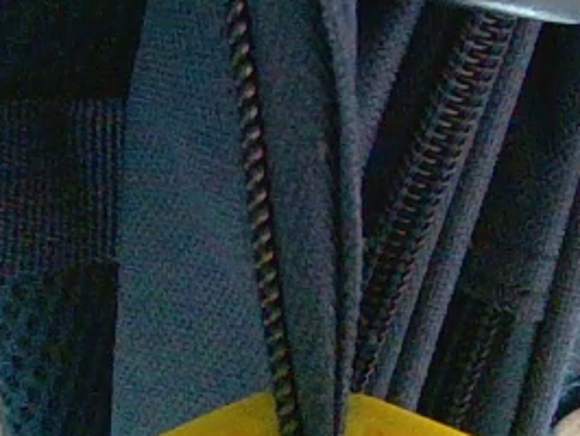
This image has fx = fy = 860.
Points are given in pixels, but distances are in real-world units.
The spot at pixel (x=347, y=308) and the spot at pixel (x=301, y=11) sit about 1.1 in from each other.
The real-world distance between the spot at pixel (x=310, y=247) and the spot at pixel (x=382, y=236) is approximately 1.9 in.
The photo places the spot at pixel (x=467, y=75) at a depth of 4.9 in.
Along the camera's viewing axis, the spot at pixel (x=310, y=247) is 3.1 in out.
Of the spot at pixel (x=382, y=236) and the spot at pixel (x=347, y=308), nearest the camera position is the spot at pixel (x=347, y=308).
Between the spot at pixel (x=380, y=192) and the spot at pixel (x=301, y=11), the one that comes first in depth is the spot at pixel (x=301, y=11).
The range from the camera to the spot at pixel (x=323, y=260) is 3.1 in.
